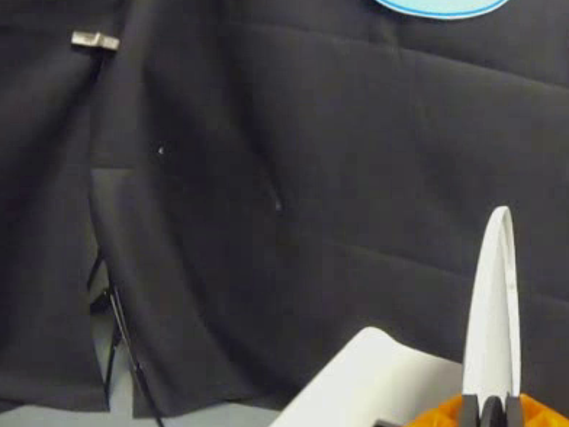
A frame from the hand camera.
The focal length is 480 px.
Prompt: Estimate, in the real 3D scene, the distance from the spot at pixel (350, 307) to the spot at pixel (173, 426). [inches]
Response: 26.9 inches

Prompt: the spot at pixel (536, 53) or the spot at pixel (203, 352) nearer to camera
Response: The spot at pixel (536, 53)

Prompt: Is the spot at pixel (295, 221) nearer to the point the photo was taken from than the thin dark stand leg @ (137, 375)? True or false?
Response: True

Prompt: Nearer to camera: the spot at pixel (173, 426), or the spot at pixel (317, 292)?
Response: The spot at pixel (317, 292)

